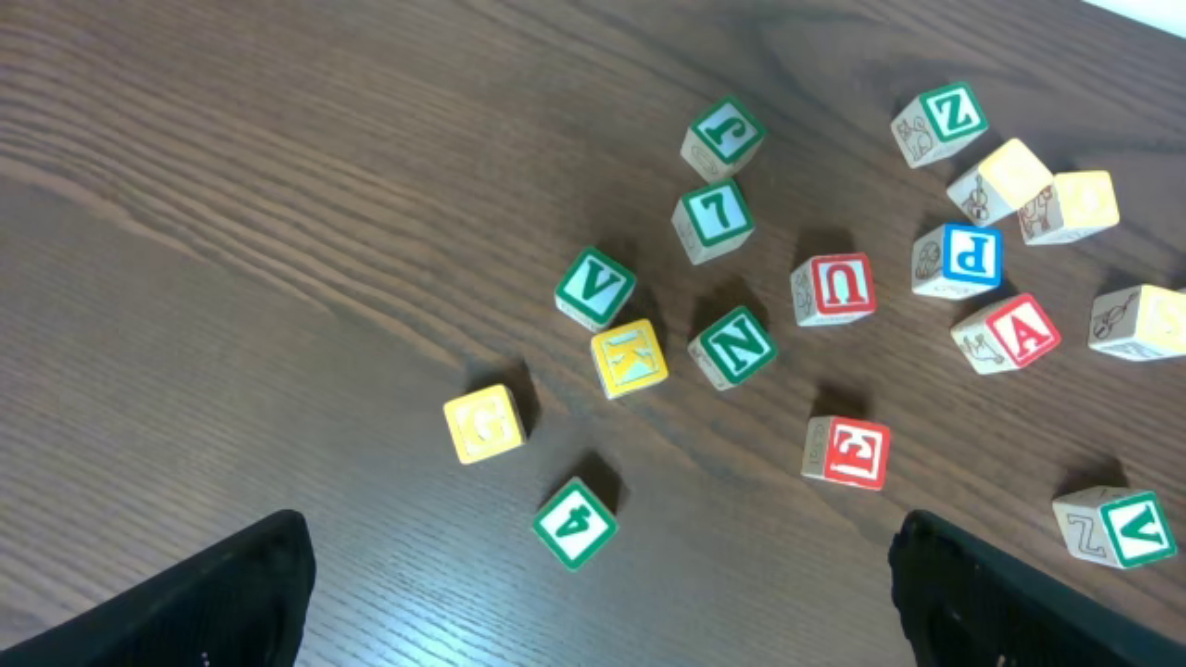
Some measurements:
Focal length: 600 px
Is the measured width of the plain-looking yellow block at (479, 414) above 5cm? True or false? False.
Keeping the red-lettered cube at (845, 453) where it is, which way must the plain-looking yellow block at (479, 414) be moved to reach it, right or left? Right.
